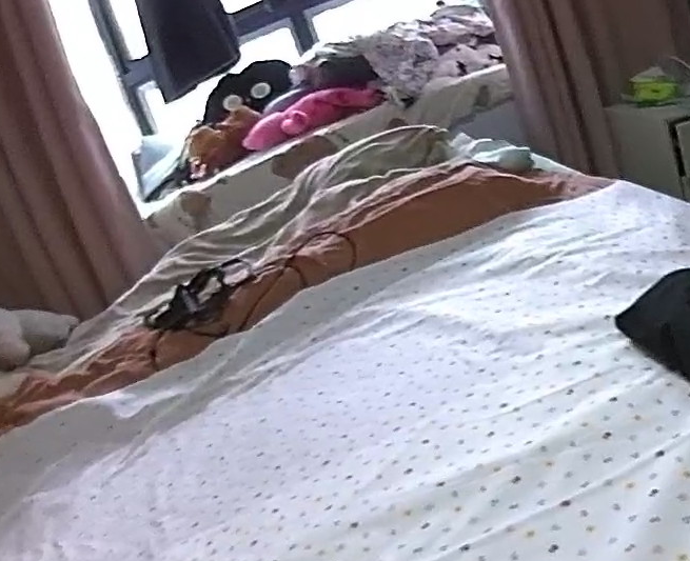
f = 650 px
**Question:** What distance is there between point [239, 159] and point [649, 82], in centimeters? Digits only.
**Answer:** 132.4

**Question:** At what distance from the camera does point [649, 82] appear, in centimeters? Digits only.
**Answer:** 158.5

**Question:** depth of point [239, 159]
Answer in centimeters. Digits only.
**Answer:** 220.9

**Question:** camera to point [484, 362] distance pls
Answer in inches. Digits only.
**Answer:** 27.6

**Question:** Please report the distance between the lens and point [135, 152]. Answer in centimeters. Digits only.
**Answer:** 257.6

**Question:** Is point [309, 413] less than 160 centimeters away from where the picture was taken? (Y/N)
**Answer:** Y.

